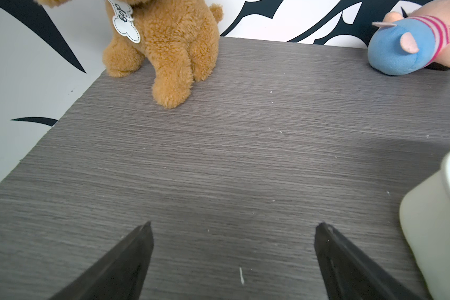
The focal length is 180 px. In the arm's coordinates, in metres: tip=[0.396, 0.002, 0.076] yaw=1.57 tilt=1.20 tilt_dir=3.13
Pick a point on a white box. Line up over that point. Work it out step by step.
White box: at (433, 230)
Going straight down, the gripper lands at: (228, 255)
Gap right in the image ~ 0.147 m
Gap up in the image ~ 0.011 m
Image right, in the arm's axes = (cos(yaw), sin(yaw)) = (cos(1.57), sin(1.57)) = (0.001, 1.000)
Image up, in the arm's axes = (-sin(yaw), cos(yaw)) = (-1.000, 0.001)
Move = gap right * image right + gap up * image up = 0.147 * (0.001, 1.000) + 0.011 * (-1.000, 0.001) = (-0.011, 0.147) m
Goal = tip + move = (0.396, 0.002) + (-0.011, 0.147) = (0.385, 0.149) m
Distance to move = sqrt((-0.011)**2 + 0.147**2) = 0.147 m
Lined up already (within 0.02 m)? 0.147 >= 0.02, so no
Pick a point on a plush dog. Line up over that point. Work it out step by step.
Plush dog: at (170, 38)
Going straight down, the gripper lands at: (228, 255)
Gap right in the image ~ -0.072 m
Gap up in the image ~ 0.199 m
Image right, in the arm's axes = (cos(yaw), sin(yaw)) = (cos(1.57), sin(1.57)) = (0.001, 1.000)
Image up, in the arm's axes = (-sin(yaw), cos(yaw)) = (-1.000, 0.001)
Move = gap right * image right + gap up * image up = -0.072 * (0.001, 1.000) + 0.199 * (-1.000, 0.001) = (-0.199, -0.072) m
Goal = tip + move = (0.396, 0.002) + (-0.199, -0.072) = (0.197, -0.070) m
Distance to move = sqrt((-0.199)**2 + (-0.072)**2) = 0.212 m
Lined up already (within 0.02 m)? 0.212 >= 0.02, so no
